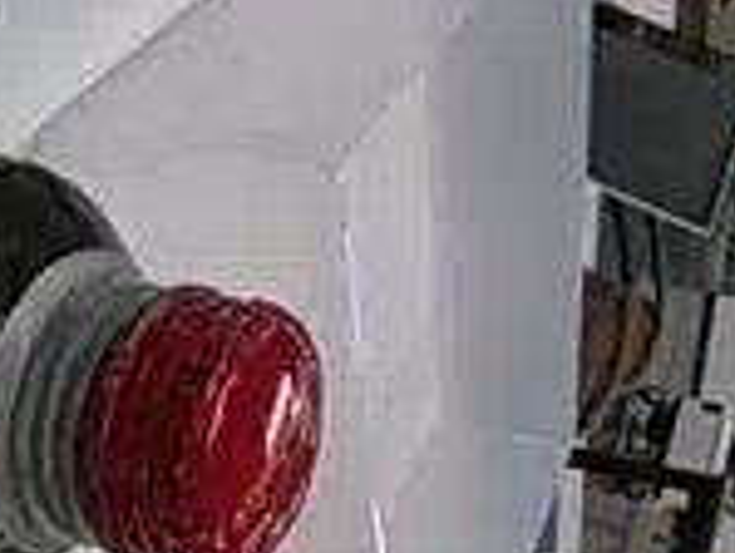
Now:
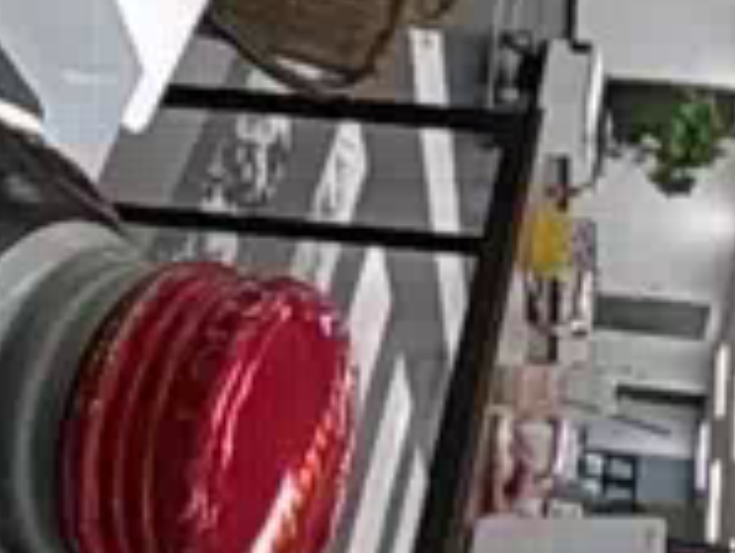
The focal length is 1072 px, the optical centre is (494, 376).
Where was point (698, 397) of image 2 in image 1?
out of view
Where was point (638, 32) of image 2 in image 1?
out of view
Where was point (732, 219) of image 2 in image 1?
out of view
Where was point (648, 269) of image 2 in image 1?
out of view
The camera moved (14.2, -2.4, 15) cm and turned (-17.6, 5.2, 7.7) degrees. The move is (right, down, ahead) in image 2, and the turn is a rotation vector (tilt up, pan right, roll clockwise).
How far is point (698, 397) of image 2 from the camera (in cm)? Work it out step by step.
Same point in image 1: out of view, so can't triangulate
Depth ≈ 950.8 cm
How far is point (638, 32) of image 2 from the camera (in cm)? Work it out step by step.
Same point in image 1: out of view, so can't triangulate
Depth ≈ 980.5 cm
